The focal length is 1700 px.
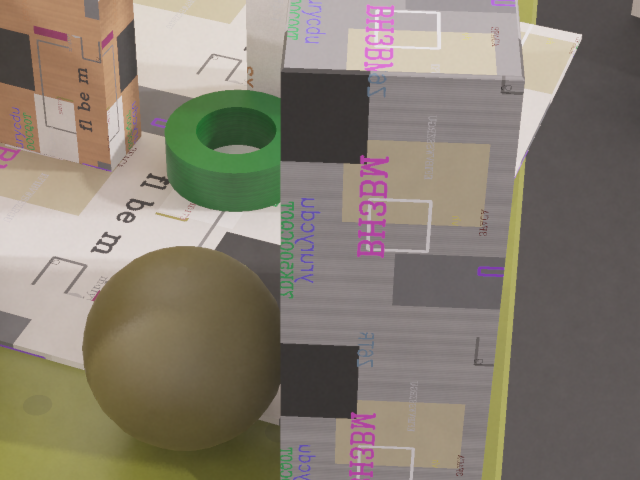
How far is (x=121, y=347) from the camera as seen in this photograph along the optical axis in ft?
1.73

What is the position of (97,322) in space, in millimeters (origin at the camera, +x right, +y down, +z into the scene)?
(-70, 26, 537)

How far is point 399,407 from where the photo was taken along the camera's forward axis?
47.2cm

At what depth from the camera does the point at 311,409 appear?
474 millimetres

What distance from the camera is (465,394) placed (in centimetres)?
46.8

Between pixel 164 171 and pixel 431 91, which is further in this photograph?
pixel 164 171

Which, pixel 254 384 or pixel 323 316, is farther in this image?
pixel 254 384

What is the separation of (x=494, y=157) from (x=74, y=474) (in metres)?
0.21

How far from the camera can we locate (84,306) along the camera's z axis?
62.0 centimetres

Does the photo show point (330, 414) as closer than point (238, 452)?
Yes

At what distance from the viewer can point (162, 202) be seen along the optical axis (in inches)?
26.32

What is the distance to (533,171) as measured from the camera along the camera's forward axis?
1.93 meters

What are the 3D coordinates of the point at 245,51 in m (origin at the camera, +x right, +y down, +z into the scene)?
(-0.033, -0.084, 0.753)

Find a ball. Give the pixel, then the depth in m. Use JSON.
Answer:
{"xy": [183, 348], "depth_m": 0.522}

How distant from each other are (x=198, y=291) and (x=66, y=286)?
4.52 inches

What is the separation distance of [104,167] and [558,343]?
1.09 meters

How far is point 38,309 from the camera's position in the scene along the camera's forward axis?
61.9cm

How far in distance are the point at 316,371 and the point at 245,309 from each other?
0.07 meters
